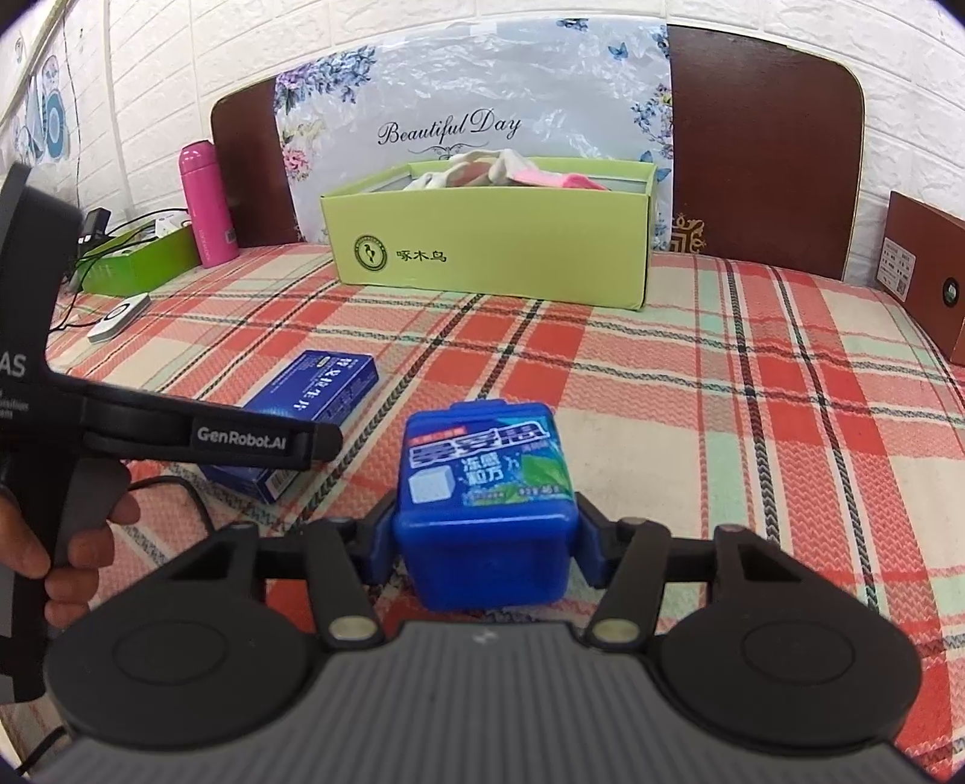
Prompt: Is there more horizontal room between the low green tray at pixel (144, 265) and the left edge of the photo than between it and the right edge?
Response: no

Prompt: Which edge of the photo, left or right, is the low green tray at pixel (144, 265) farther from?
Response: right

